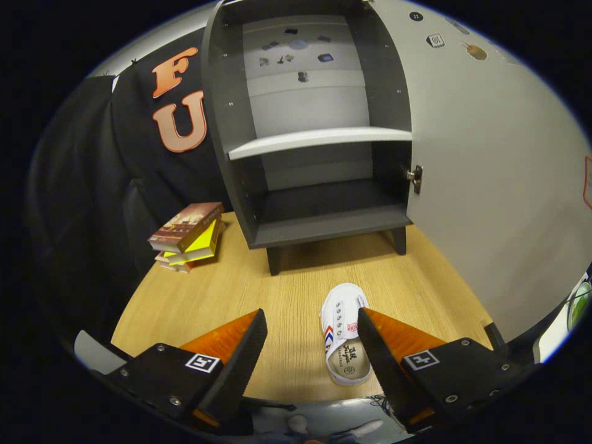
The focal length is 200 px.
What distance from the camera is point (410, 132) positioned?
31.1cm

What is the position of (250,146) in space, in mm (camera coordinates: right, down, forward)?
(-87, -159, 342)

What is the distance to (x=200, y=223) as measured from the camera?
598mm

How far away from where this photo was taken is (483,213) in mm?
174

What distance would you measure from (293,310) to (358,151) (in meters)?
0.563

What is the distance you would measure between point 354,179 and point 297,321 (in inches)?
21.03

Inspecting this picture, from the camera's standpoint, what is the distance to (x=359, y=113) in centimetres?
50.6

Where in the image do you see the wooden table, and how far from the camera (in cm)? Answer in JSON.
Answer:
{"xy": [221, 296], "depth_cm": 45.7}

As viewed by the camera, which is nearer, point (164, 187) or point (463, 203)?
point (463, 203)

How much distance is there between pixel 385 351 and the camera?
7.7 cm

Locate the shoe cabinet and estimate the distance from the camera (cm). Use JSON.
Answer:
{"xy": [314, 142], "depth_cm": 31.2}

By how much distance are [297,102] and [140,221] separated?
94.7 centimetres

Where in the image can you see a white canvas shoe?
[345,336]

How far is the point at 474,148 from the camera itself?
16.1cm

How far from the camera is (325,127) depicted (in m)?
0.536

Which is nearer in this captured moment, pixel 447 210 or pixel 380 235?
pixel 447 210

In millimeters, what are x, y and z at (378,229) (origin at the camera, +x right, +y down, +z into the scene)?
(179, 17, 410)

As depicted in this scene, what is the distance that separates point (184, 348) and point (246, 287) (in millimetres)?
415

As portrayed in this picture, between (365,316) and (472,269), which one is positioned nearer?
(365,316)

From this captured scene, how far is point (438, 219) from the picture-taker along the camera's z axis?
0.288 metres
